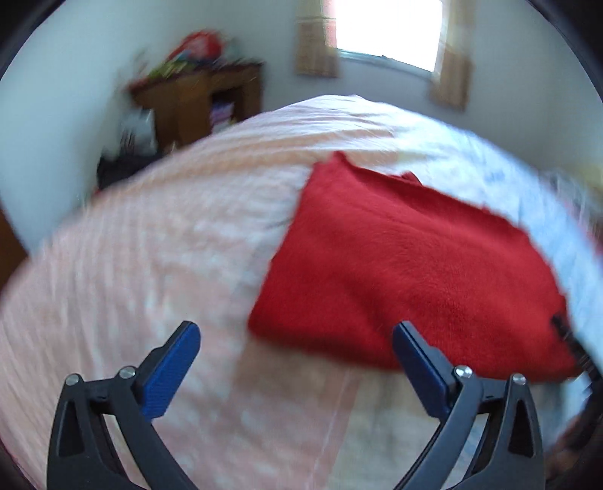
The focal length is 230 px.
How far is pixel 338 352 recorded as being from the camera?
134 millimetres

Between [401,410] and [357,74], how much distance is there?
220.4 cm

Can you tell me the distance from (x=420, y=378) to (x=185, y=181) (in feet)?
0.993

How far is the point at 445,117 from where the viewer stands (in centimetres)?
139.4

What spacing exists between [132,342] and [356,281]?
0.167m

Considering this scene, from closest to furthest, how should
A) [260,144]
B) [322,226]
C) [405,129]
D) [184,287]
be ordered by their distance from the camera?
[184,287] → [322,226] → [260,144] → [405,129]

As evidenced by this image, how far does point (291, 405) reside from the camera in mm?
111

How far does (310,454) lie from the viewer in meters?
0.091

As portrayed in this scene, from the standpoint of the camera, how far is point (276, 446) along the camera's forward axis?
0.307 ft

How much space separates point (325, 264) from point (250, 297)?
5.9 centimetres

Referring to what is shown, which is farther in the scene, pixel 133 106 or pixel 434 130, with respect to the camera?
pixel 133 106

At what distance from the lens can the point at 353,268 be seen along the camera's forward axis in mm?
163

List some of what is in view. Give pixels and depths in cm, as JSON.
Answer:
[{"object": "pink sheet", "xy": [132, 264], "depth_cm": 17.0}]

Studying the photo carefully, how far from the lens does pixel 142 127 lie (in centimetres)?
116.9

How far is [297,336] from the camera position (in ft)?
0.451

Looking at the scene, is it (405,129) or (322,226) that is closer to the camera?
(322,226)

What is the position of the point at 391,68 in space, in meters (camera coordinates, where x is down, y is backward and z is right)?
(-1.586, -1.331, 0.820)

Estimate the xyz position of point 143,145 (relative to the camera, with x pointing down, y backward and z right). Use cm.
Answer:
(-79.4, -125.5, -108.5)
